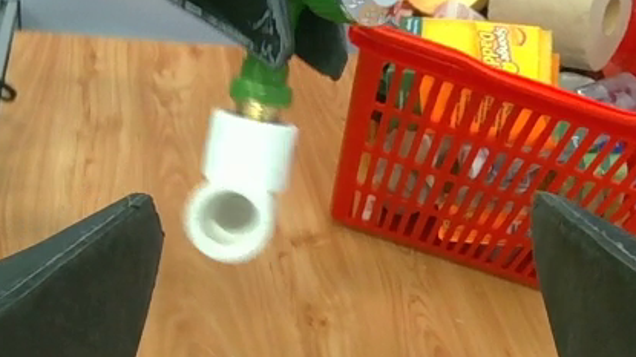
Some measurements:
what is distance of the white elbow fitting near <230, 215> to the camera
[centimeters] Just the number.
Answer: 28.3
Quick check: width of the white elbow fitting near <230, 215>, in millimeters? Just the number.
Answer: 30
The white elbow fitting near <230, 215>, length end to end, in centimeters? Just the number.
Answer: 6.2
